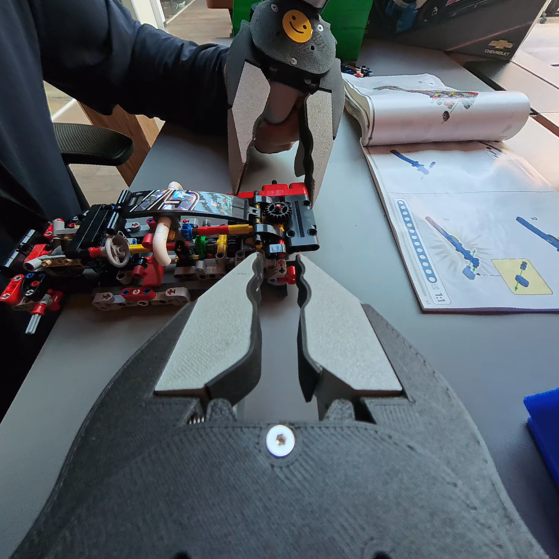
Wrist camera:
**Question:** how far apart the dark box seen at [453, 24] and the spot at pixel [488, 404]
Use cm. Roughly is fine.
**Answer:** 79

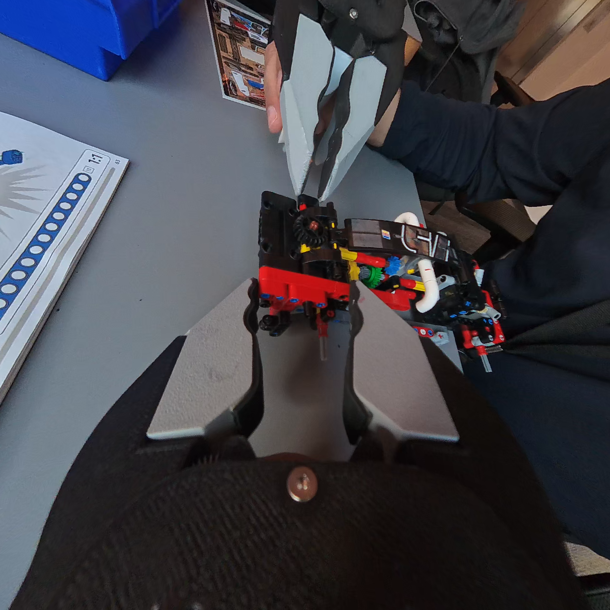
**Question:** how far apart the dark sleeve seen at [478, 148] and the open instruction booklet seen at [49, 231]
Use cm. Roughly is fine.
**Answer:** 44

